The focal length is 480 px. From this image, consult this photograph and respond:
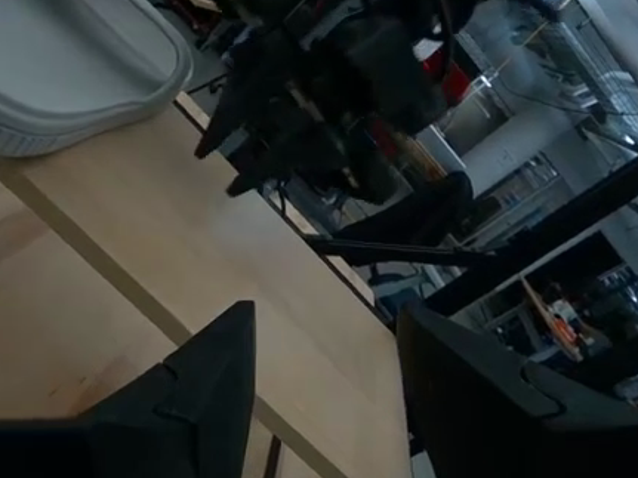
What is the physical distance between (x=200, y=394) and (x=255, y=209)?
314mm

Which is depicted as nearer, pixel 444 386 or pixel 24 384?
pixel 444 386

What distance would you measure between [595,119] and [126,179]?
4513mm

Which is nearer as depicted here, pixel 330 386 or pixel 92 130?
pixel 92 130

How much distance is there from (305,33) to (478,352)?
255 mm

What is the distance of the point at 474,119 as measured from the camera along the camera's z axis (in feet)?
13.45

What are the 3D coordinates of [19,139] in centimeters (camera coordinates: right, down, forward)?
(-12.4, -4.1, 19.0)

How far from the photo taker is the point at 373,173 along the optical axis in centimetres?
33.6

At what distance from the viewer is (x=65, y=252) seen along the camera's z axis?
386 millimetres

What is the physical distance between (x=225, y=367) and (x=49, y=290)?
33.6cm

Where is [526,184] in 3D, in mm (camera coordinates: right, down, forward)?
(1712, -453, 4110)

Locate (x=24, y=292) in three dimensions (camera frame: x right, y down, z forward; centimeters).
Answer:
(-21.3, 3.9, 33.0)

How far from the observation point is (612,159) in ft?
13.28

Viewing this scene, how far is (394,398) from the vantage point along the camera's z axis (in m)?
0.36

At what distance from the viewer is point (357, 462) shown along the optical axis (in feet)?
0.86

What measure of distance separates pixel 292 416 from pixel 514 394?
0.19m

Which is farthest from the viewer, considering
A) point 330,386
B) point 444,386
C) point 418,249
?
point 418,249

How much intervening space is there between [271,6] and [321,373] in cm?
21.8

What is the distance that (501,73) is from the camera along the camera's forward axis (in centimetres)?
402.9

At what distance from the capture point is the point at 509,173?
413.1 centimetres

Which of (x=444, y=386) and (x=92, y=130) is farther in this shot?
(x=92, y=130)

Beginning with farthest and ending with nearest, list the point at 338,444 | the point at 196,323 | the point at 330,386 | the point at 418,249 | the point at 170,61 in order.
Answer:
the point at 418,249, the point at 170,61, the point at 330,386, the point at 338,444, the point at 196,323

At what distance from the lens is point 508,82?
403.7 centimetres
